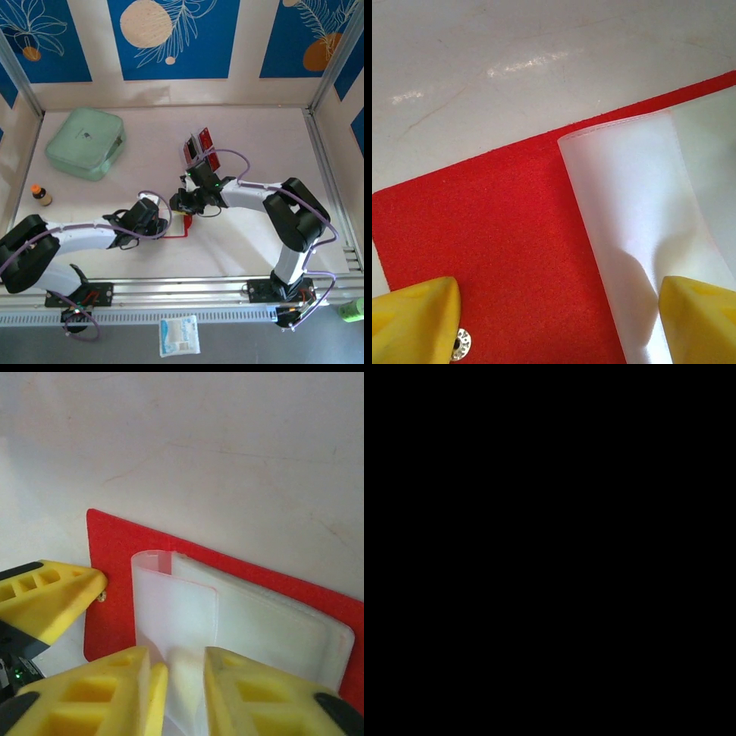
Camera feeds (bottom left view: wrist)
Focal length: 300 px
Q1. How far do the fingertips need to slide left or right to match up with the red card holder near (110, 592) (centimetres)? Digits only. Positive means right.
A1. -4.1

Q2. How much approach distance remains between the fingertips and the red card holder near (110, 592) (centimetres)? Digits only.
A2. 8.6

